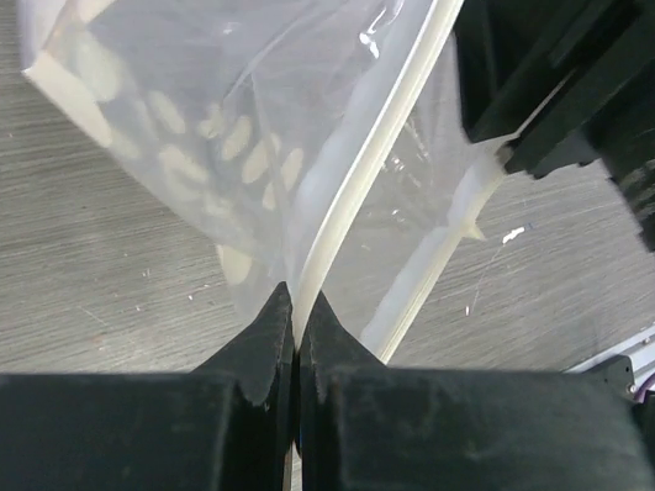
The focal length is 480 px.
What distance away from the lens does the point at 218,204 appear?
320 millimetres

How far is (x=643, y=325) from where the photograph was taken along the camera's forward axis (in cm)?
57.9

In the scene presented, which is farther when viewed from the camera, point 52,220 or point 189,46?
point 189,46

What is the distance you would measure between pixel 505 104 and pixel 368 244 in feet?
0.73

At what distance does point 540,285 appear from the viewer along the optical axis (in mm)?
493

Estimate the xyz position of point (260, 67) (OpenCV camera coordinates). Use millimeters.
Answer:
(-45, -120, 322)

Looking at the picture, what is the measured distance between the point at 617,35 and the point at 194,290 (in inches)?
10.65

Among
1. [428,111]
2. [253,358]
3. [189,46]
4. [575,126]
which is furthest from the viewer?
[428,111]

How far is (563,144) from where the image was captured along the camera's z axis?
156 millimetres

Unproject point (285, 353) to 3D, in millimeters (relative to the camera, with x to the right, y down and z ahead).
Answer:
(-8, 20, 92)

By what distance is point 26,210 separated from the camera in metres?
0.28

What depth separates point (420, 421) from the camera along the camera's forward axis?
3.3 cm

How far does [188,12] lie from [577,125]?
25.3cm

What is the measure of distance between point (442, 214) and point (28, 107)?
31.7 cm

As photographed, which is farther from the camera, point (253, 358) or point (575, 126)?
point (575, 126)

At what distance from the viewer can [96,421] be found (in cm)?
3.1

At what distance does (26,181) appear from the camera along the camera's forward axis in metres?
0.28
